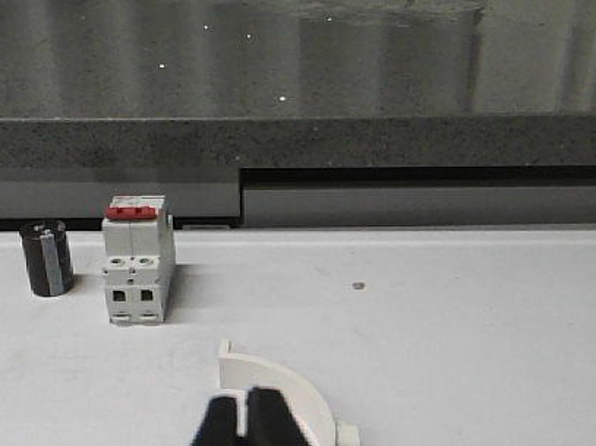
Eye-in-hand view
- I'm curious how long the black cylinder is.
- 51 millimeters
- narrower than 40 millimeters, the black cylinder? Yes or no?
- yes
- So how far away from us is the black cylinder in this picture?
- 478 millimeters
